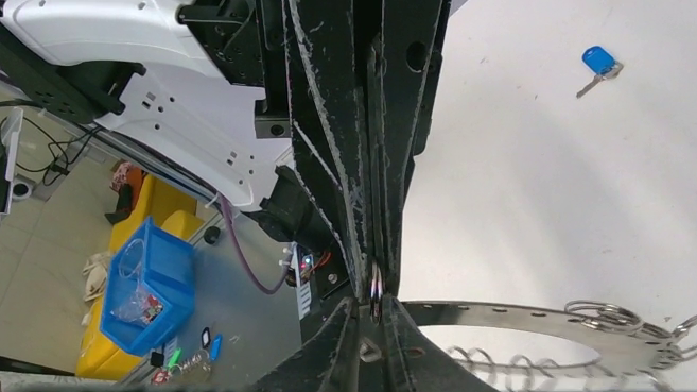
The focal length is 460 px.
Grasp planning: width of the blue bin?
~9.6 inches
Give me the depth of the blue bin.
~34.9 inches
